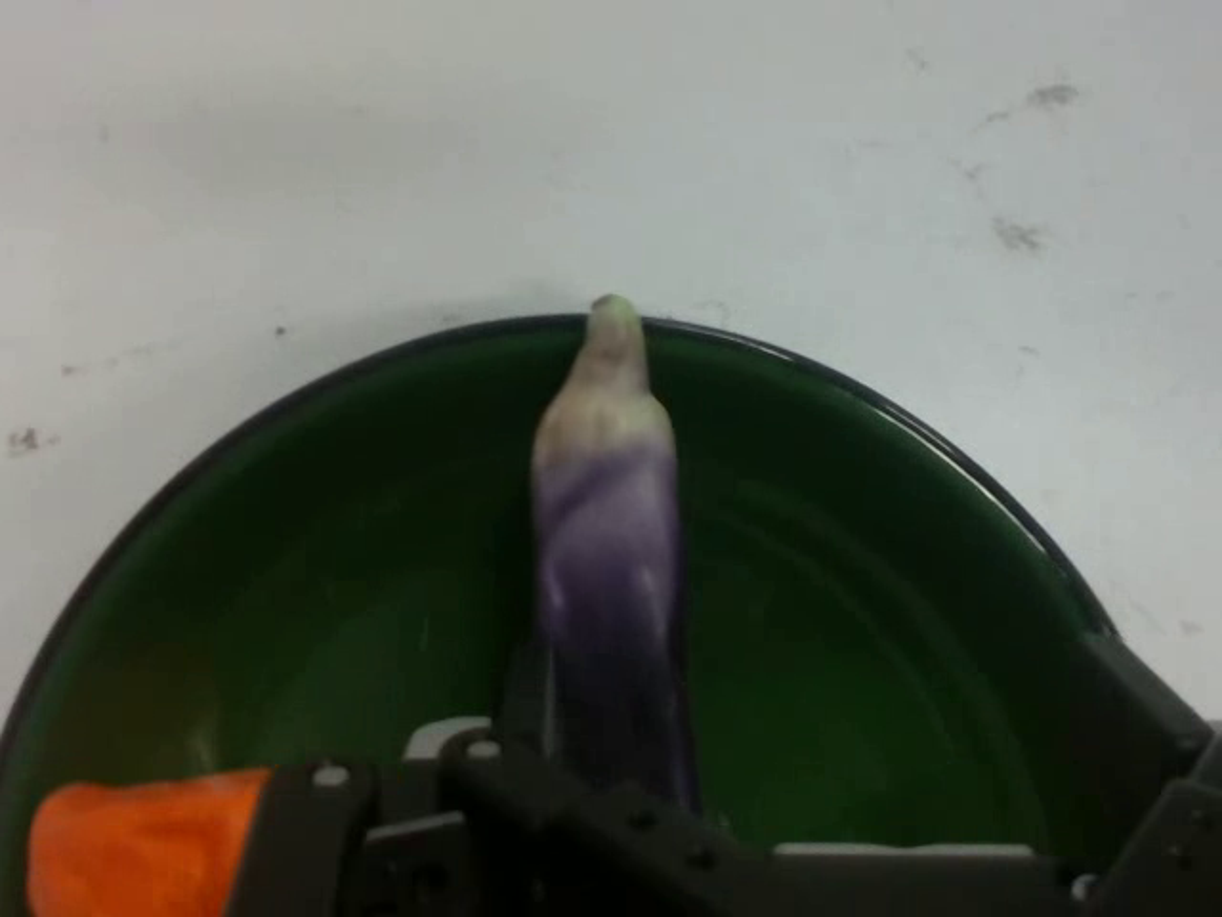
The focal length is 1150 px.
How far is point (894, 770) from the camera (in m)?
0.229
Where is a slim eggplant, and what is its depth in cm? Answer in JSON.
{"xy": [611, 543], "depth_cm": 20.3}
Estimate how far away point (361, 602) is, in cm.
24.0
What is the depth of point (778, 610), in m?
0.238
